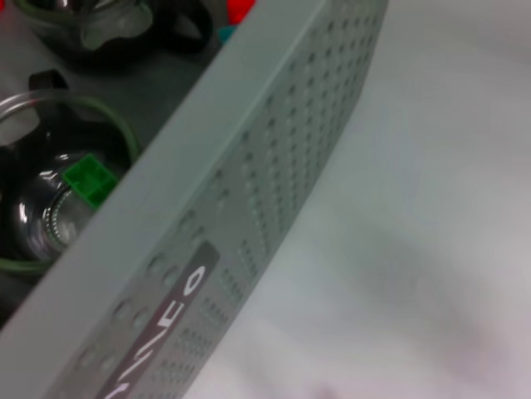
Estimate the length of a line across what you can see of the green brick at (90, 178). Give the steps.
Actual span ≈ 1.6 cm
Edge pixels: (77, 193), (103, 165)
Apparent span = √((103 − 77)² + (193 − 165)²) = 38 px
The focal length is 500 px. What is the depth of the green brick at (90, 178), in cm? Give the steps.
Depth = focal length × actual span / apparent span = 500 × 1.6 / 38 = 21.1 cm
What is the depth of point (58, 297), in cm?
6.7
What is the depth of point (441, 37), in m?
0.259
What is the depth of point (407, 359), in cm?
21.0
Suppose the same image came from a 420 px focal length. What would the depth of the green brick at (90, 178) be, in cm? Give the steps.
Depth = focal length × actual span / apparent span = 420 × 1.6 / 38 = 17.7 cm
